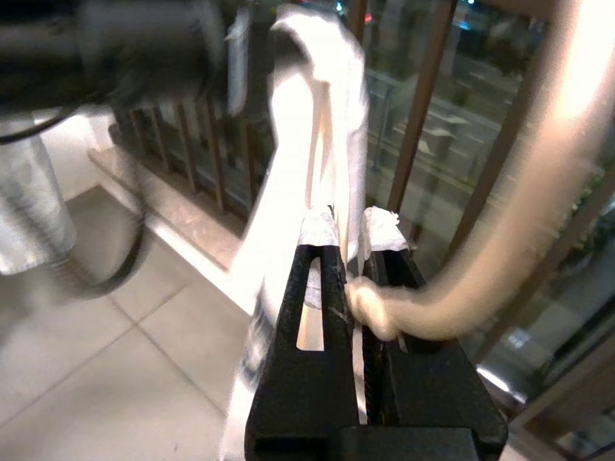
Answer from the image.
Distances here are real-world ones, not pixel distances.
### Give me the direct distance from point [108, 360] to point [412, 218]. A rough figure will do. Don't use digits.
One hundred seven centimetres.

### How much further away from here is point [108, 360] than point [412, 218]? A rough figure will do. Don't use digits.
Fifty-five centimetres.

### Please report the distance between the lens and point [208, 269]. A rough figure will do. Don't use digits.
One hundred thirty-six centimetres.

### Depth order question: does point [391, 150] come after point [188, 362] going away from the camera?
No.

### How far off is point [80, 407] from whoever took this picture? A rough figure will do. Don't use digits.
One hundred twenty-five centimetres.

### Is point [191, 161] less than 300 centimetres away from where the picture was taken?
Yes.

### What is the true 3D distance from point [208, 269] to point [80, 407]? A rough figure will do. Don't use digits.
Fifty-four centimetres.

